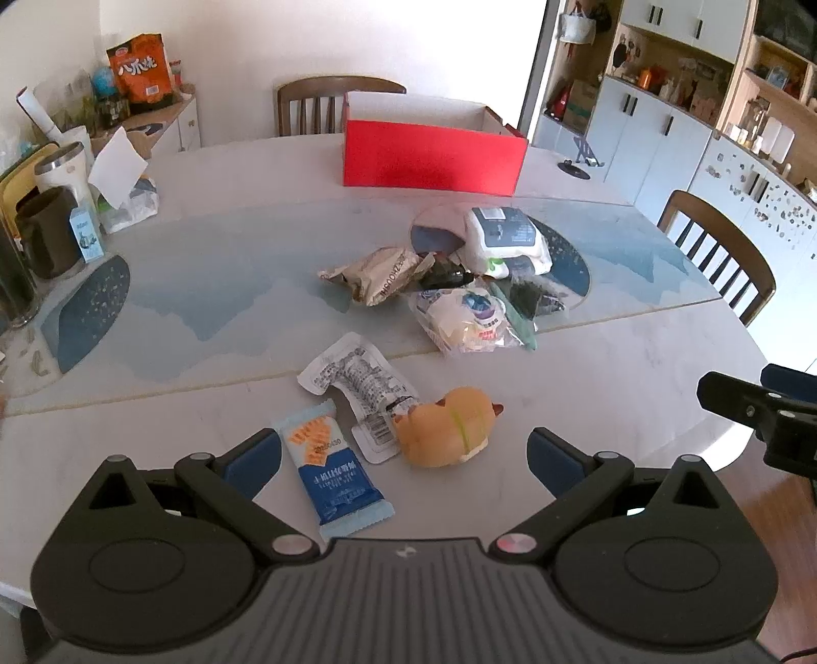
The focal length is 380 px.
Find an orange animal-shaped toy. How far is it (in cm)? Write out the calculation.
Position in the image: (450, 427)
Endpoints: (439, 400), (465, 460)
Size in pixels = √((465 - 439)² + (460 - 400)²) = 65 px
Actual size ≈ 4.5 cm
Distance from the camera = focal length · actual size / size in pixels = 380 · 4.5 / 65 = 26.3 cm
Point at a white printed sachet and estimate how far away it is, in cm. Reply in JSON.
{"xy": [360, 388], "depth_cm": 28.8}
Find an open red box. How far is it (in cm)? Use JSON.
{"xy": [434, 153], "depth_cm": 51.6}
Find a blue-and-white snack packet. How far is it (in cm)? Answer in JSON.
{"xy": [335, 465], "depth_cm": 24.4}
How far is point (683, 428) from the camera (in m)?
0.311
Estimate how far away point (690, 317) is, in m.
0.443
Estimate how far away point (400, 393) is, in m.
0.291
